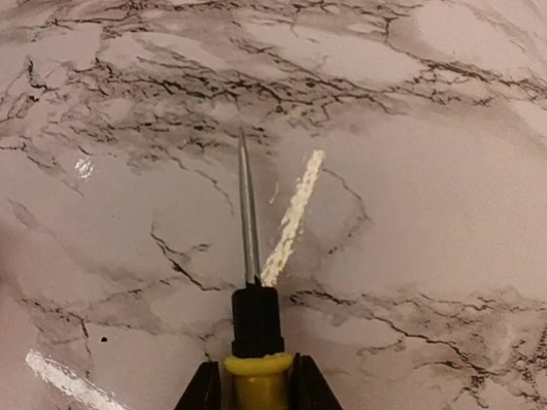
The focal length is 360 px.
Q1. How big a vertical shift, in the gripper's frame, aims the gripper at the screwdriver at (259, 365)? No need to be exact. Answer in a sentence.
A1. Relative to where the jaws point in the wrist view, the screwdriver at (259, 365) is 12 millimetres up.

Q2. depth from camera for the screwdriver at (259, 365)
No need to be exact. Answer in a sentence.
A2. The distance between the lens and the screwdriver at (259, 365) is 83 millimetres.

